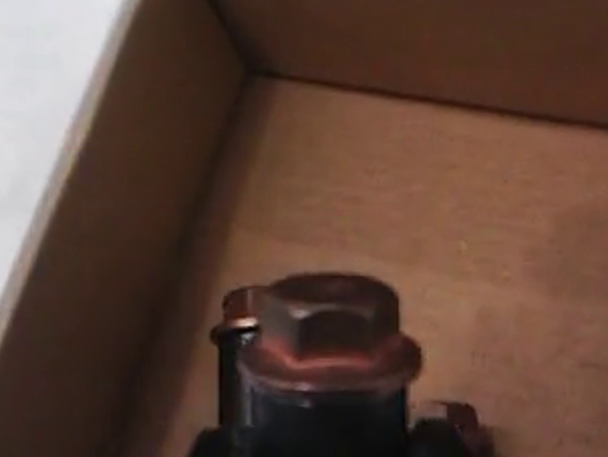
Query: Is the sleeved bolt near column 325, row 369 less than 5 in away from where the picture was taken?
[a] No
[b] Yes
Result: [b] Yes
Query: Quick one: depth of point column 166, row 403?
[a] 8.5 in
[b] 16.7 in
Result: [a] 8.5 in
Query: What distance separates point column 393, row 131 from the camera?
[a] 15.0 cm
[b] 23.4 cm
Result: [b] 23.4 cm
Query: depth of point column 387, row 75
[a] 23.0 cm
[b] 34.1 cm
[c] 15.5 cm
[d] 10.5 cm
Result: [a] 23.0 cm
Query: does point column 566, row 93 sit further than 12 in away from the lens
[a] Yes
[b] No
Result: [b] No
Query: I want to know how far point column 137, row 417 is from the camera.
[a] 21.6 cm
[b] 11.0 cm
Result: [a] 21.6 cm
